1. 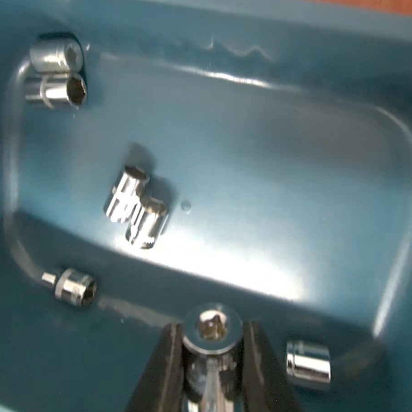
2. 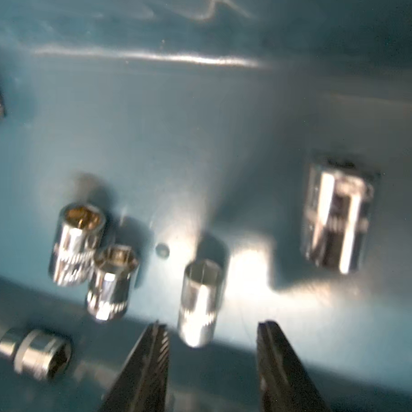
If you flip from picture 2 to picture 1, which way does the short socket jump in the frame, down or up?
up

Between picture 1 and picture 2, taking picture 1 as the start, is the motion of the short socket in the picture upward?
no

